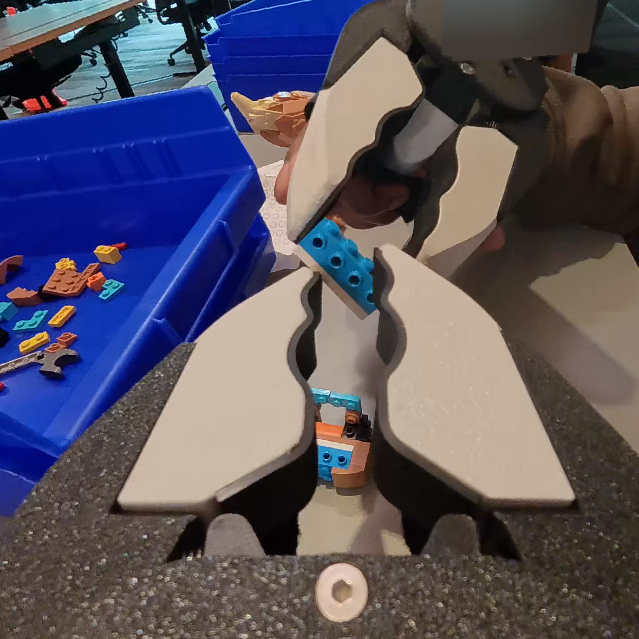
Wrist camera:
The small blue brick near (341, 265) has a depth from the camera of 13.3 centimeters.
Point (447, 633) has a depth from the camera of 4.8 centimeters.
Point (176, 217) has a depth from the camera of 31.8 centimeters.
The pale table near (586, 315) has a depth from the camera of 28.4 centimeters.
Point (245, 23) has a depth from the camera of 65.1 centimeters.
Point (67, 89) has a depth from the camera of 398.5 centimeters.
